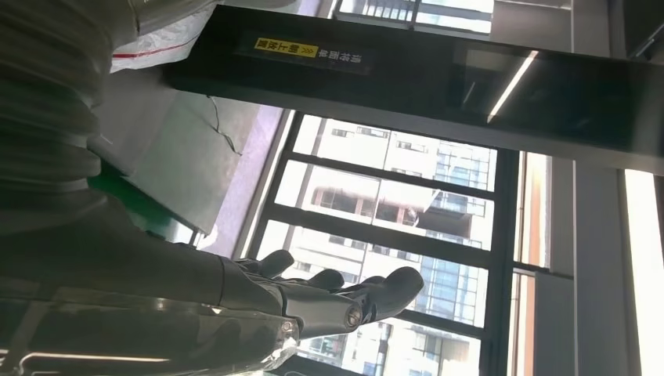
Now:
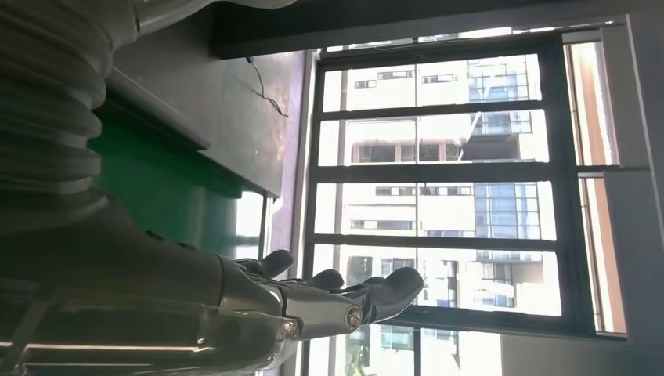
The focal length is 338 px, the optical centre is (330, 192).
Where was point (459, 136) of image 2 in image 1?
[417, 206]
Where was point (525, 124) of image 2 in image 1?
[480, 208]
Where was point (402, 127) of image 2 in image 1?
[367, 184]
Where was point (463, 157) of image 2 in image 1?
[419, 224]
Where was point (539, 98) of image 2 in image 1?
[492, 190]
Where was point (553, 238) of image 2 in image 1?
[481, 325]
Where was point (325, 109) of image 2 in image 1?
[295, 149]
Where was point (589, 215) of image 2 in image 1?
[518, 308]
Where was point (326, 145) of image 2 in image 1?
[287, 184]
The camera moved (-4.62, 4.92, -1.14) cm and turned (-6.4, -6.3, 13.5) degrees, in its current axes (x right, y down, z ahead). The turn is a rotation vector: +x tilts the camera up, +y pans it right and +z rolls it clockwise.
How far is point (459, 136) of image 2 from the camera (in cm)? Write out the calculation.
Same point in image 1: (417, 206)
Lens distortion: small
With the camera's turn undone = (417, 206) rotated by (6.4, 6.3, -13.5) degrees = (455, 142)
Disparity in y = 142 - 136 = 6 px, too small to triangulate
Depth by eye ≈ 222.7 cm
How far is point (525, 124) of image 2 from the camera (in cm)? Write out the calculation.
Same point in image 1: (480, 208)
Lens distortion: small
With the camera's turn undone = (480, 208) rotated by (6.4, 6.3, -13.5) degrees = (523, 128)
Disparity in y = 128 - 124 = 4 px, too small to triangulate
Depth by eye ≈ 209.6 cm
